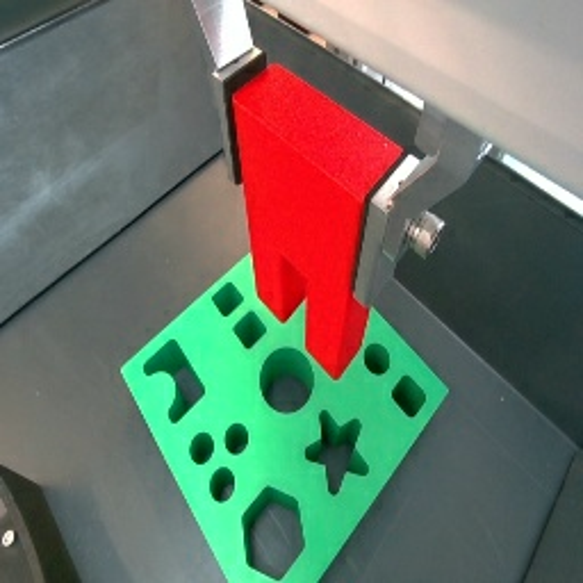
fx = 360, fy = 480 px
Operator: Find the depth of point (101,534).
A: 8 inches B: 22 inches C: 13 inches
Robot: C: 13 inches
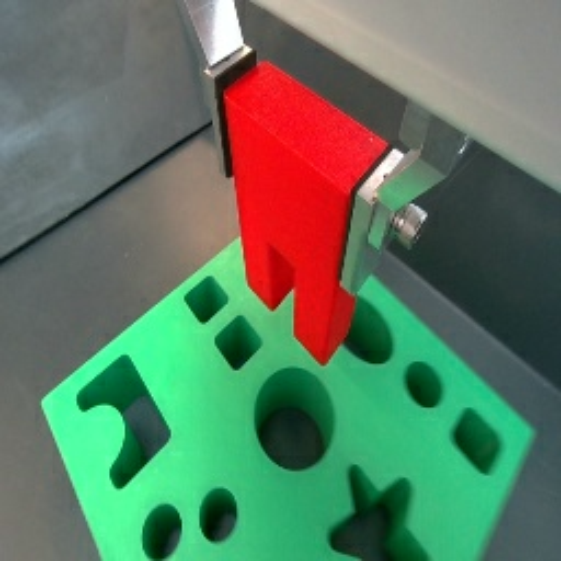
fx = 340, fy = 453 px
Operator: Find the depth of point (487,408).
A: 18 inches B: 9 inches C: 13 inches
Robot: B: 9 inches
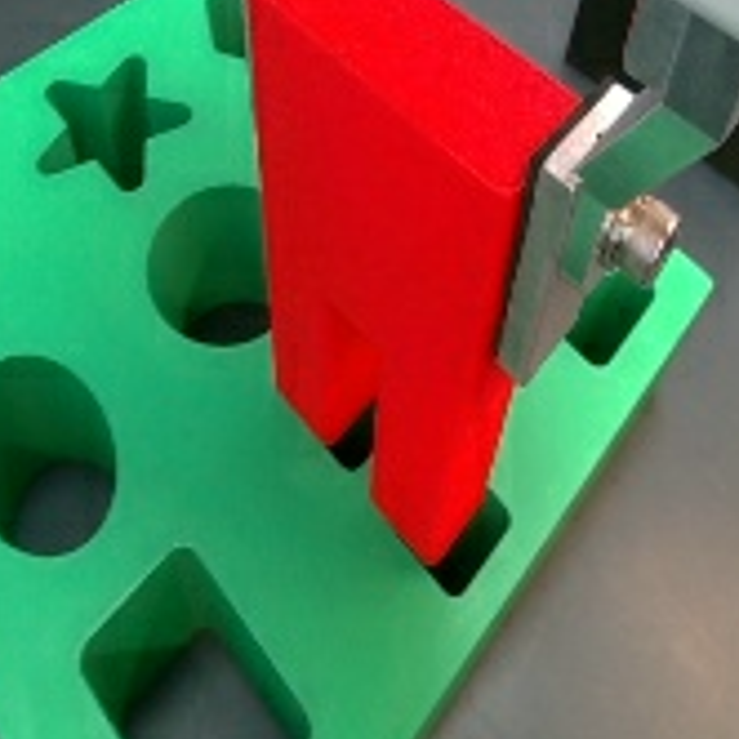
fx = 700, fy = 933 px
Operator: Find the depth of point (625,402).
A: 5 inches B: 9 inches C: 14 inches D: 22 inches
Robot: B: 9 inches
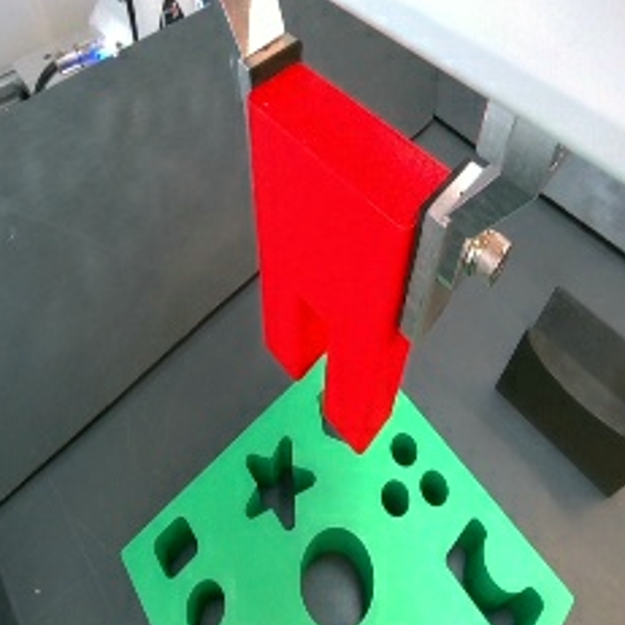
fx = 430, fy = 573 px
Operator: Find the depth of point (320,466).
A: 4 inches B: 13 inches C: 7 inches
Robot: B: 13 inches
